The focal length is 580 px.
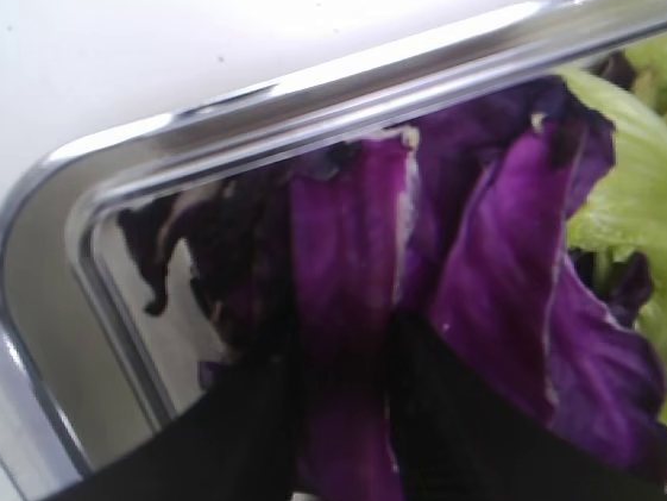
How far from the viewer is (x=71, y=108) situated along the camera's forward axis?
124 mm

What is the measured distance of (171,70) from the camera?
0.124 metres

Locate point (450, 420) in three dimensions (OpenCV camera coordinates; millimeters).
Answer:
(15, 22, 77)

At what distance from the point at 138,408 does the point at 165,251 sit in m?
0.055

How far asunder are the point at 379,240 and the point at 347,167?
1.5 centimetres

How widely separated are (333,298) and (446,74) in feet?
0.152

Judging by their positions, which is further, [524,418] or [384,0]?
[384,0]

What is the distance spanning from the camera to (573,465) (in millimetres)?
66

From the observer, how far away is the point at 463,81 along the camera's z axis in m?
0.104

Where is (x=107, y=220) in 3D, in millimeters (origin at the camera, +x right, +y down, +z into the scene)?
(-36, -5, 93)

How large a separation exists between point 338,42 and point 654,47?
0.236 feet

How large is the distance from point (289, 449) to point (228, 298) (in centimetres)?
3.0

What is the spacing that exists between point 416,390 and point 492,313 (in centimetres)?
3.0

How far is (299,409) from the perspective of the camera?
0.370 ft

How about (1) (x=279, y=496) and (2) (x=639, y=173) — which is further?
(2) (x=639, y=173)

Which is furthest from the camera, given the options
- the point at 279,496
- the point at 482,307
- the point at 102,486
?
the point at 482,307

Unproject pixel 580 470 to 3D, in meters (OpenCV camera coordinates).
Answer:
(0.027, 0.024, 0.064)

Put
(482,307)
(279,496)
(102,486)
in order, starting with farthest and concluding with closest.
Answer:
(482,307), (279,496), (102,486)

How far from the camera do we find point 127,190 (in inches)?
3.62

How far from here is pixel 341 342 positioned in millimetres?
111

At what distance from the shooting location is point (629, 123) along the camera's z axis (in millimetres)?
117

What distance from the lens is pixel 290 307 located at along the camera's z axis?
11.5 centimetres

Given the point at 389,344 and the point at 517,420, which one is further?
the point at 389,344
